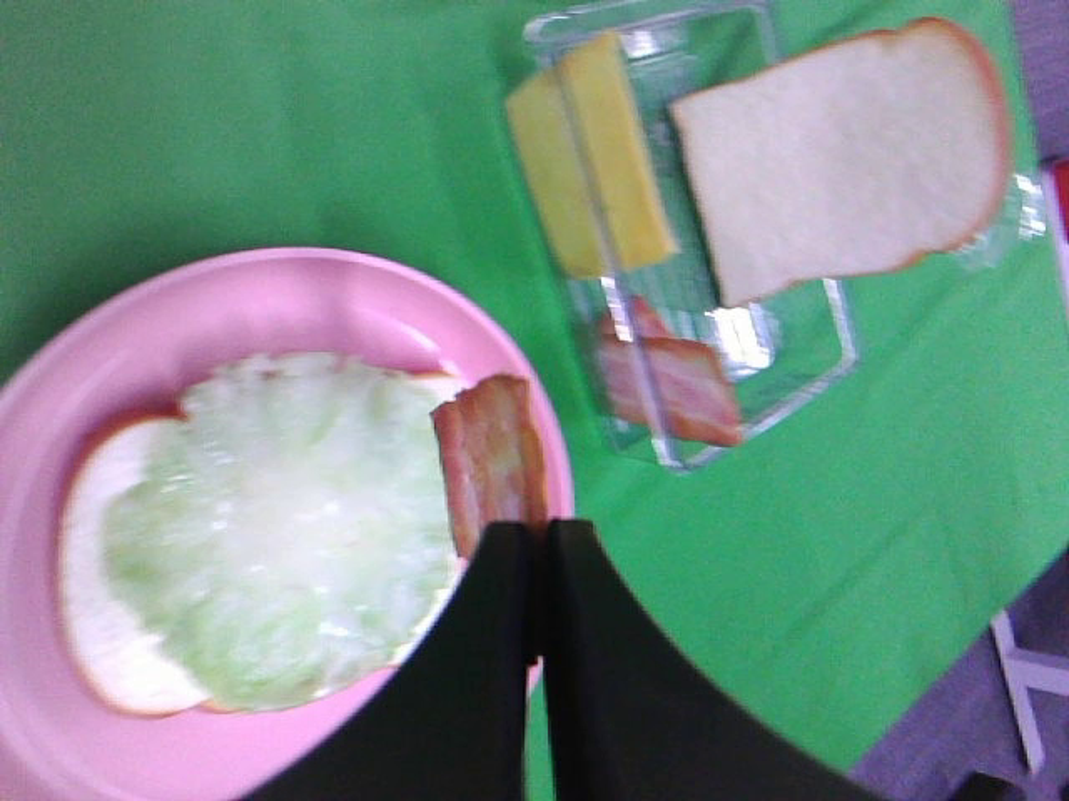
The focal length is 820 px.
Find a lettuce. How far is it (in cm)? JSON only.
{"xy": [269, 536], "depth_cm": 26.8}
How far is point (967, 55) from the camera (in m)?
0.33
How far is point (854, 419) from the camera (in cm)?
48.3
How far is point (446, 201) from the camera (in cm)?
34.4
